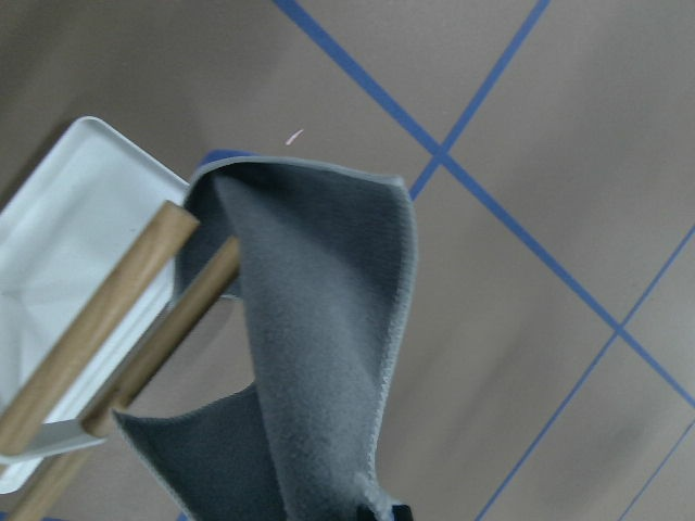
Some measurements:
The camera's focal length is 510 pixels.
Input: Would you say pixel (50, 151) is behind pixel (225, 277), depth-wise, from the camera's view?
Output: Yes.
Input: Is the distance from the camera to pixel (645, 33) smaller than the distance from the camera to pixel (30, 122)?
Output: No.
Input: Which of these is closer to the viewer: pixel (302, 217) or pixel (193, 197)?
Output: Pixel (302, 217).
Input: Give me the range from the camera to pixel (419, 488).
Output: 56.8 centimetres.
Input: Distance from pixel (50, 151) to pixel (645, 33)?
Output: 49.7 centimetres.
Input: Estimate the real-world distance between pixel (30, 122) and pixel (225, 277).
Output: 15.6 centimetres.
